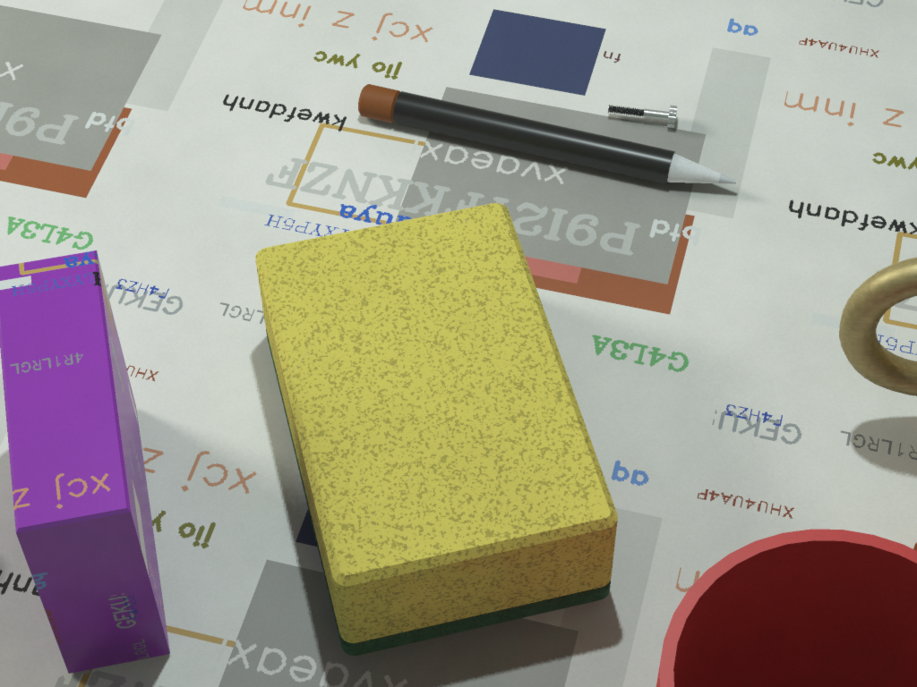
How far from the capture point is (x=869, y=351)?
510 millimetres

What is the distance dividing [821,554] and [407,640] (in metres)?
0.126

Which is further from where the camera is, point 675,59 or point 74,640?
point 675,59

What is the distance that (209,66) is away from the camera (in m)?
0.632

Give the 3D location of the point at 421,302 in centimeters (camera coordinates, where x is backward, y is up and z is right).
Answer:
(-51.8, 1.1, -1.0)

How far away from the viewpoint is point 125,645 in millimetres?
488

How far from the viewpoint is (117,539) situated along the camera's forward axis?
44.8cm

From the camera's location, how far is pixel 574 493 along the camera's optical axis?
48.0 centimetres

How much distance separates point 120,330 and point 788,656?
0.742ft

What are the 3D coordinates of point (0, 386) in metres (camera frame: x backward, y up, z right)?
(-0.551, -0.013, -0.135)

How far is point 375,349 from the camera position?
0.508m

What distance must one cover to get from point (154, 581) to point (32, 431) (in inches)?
2.20

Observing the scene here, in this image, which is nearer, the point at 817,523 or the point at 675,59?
the point at 817,523

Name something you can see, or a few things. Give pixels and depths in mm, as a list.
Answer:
- pen (533, 137): 598 mm
- box (79, 463): 448 mm

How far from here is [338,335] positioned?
0.511 metres

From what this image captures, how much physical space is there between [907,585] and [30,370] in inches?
8.55

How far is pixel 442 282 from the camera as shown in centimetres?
52.3

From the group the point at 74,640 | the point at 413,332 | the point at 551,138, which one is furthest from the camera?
the point at 551,138
